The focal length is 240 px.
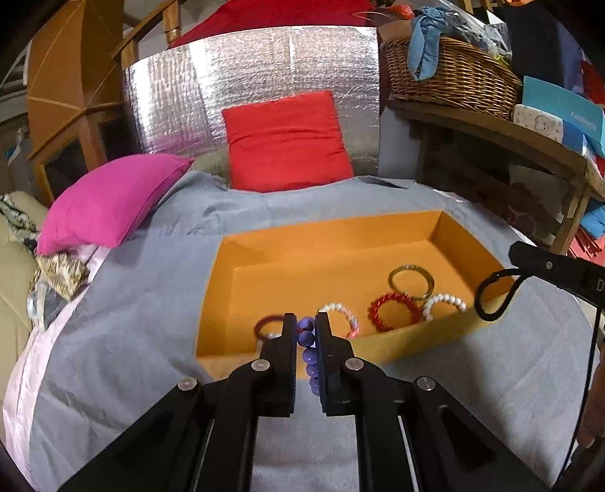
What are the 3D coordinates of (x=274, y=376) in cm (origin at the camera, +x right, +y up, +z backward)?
(-1.0, -4.4, -7.0)

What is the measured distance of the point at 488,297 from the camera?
24.1cm

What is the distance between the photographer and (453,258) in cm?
32.3

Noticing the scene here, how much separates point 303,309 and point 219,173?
2.609ft

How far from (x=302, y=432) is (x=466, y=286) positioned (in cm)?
29.0

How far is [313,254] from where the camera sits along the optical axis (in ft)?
1.189

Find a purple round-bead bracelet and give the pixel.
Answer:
[311, 354]

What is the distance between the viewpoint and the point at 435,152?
2.929 feet

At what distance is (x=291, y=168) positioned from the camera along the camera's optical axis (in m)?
0.699

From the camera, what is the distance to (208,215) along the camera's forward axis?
487mm

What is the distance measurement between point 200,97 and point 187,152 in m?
0.230

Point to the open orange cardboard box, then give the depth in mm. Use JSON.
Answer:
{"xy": [325, 234], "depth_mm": 347}

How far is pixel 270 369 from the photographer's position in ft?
0.228

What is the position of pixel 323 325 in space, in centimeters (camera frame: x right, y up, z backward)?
(1.0, -3.6, -10.3)

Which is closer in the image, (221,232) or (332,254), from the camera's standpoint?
(332,254)

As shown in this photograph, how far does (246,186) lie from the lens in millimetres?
682

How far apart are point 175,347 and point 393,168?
107.0cm

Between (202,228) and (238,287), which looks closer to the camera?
(238,287)

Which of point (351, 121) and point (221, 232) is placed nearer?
point (221, 232)
